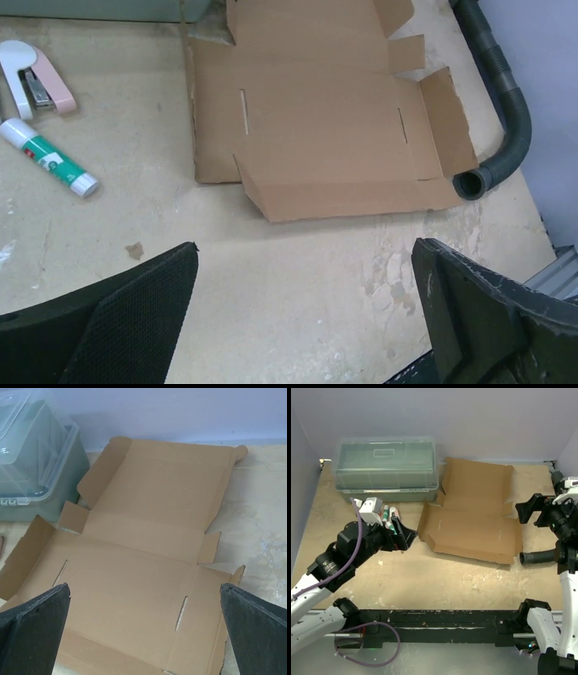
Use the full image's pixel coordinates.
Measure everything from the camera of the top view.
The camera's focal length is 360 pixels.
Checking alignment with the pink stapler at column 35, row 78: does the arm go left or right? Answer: Left.
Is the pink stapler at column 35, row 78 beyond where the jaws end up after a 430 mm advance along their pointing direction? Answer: Nope.
